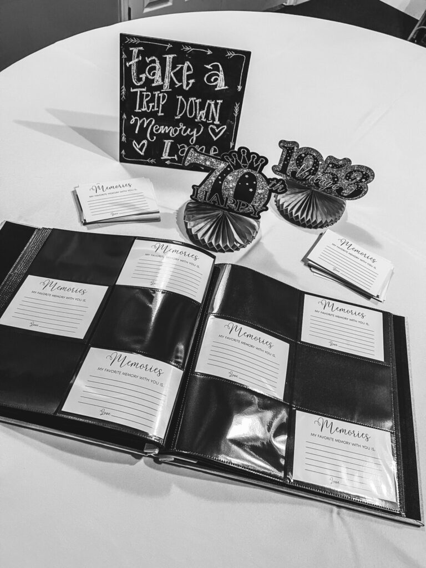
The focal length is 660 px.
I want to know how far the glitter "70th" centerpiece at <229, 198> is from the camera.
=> 120.2 centimeters
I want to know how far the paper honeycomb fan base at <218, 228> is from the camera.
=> 120.9 centimeters
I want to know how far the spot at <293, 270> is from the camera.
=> 120.5 centimeters
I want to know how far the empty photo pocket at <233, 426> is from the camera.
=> 94.2 centimeters
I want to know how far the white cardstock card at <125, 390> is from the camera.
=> 93.8 centimeters
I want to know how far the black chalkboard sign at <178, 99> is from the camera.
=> 126.3 centimeters
